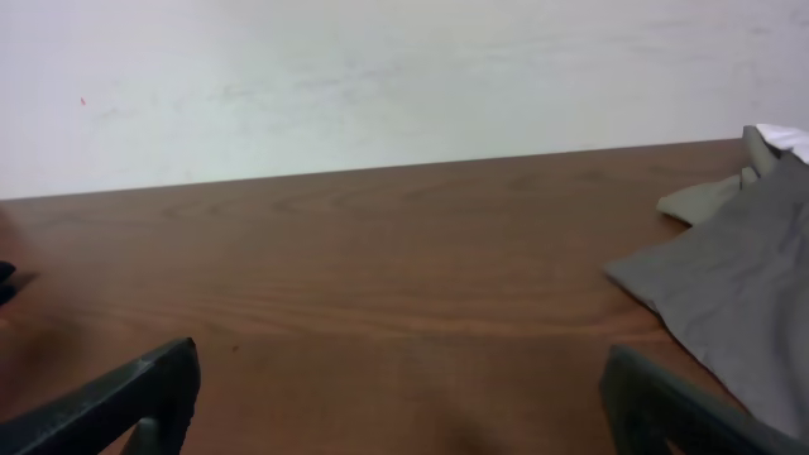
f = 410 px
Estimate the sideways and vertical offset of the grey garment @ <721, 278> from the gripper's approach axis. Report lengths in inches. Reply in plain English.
Aligning the claw with the grey garment @ <721, 278> in the gripper's own frame takes 9.7 in right and 3.8 in down.
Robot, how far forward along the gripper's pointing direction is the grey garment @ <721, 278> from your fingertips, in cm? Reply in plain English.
The axial distance from the jaws to the grey garment @ <721, 278> is 19.7 cm.
